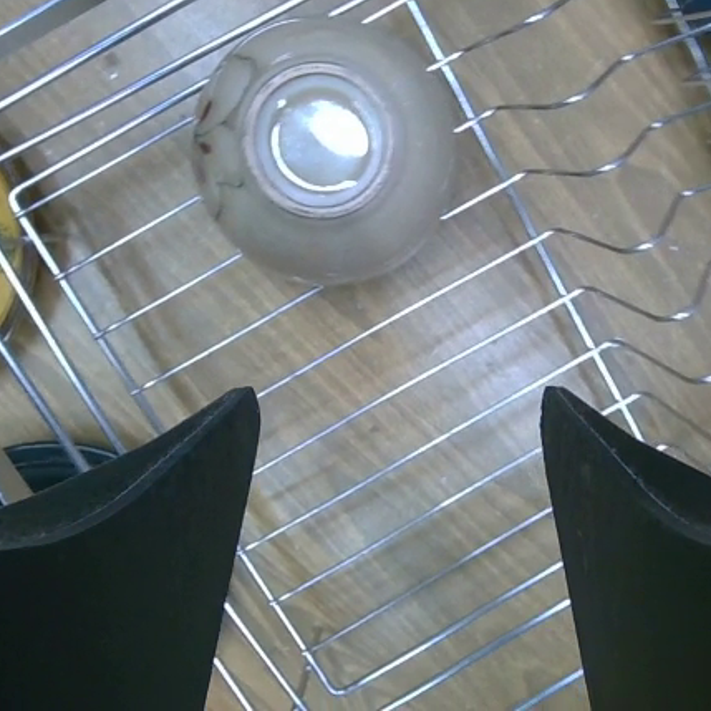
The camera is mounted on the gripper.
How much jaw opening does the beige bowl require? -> Roughly 95 millimeters.
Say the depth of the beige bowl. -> Roughly 227 millimeters.
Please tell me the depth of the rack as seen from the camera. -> Roughly 334 millimeters.
